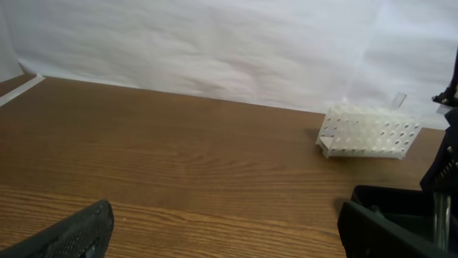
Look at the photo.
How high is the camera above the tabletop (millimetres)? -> It's 255mm up.
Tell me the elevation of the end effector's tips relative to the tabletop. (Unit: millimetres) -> The drop is 175mm.
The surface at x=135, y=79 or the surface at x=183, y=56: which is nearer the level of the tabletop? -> The surface at x=135, y=79 is lower.
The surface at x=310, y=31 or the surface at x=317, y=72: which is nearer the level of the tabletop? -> It's the surface at x=317, y=72.
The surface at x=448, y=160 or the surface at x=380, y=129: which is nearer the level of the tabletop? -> It's the surface at x=380, y=129.
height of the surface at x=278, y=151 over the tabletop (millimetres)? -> Its height is 0mm.
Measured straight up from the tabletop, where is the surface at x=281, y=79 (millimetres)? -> Its height is 79mm.
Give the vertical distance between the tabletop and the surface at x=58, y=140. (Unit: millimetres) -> It's 0mm up.
